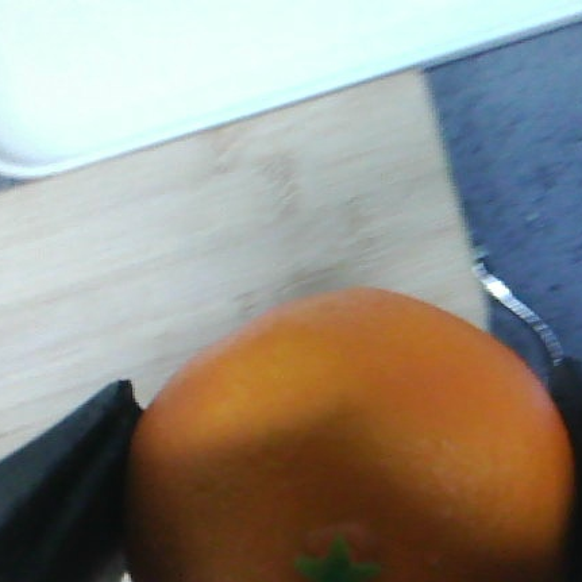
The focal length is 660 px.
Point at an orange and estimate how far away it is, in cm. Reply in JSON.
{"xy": [351, 471], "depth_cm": 8.3}
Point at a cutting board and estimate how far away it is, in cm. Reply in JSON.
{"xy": [76, 282], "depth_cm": 20.4}
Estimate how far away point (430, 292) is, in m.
0.201
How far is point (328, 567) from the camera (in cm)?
8.0
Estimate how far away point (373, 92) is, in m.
0.210
